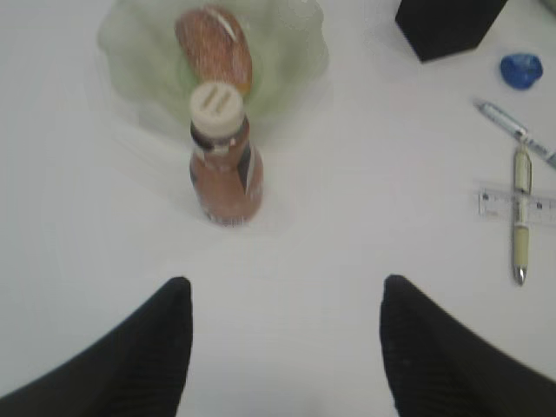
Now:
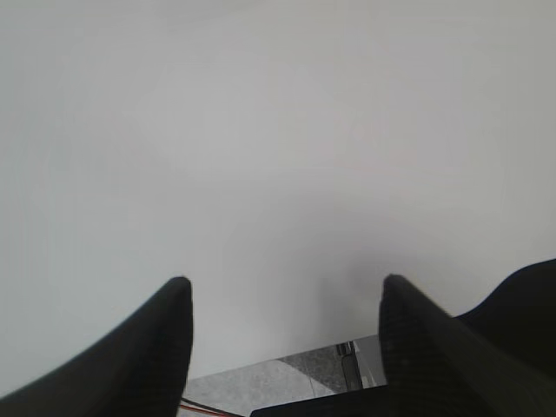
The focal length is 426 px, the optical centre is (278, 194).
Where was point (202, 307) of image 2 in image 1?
out of view
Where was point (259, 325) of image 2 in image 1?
out of view
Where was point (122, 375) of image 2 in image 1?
on the gripper
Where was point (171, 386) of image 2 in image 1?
on the gripper
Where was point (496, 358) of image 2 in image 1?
on the gripper
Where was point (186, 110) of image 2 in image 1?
hidden
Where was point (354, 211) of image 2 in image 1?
out of view
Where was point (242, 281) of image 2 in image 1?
out of view
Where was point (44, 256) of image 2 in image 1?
out of view
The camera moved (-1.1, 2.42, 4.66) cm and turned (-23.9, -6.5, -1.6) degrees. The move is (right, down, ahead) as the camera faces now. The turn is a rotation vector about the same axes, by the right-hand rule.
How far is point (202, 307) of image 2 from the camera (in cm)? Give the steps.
In image 1: out of view, so can't triangulate
Depth ≈ 34.0 cm
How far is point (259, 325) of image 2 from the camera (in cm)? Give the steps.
In image 1: out of view, so can't triangulate
Depth ≈ 33.7 cm
